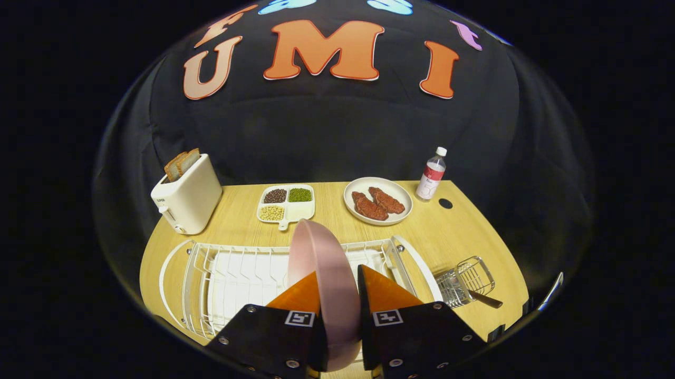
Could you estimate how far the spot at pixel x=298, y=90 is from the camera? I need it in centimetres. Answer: 40.9
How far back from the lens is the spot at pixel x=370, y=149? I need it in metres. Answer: 0.570
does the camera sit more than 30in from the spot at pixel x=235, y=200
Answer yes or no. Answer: No
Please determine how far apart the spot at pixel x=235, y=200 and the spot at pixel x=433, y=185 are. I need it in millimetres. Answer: 587
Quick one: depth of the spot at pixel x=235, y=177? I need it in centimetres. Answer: 59.9
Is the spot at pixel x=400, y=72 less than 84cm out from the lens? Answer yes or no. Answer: Yes
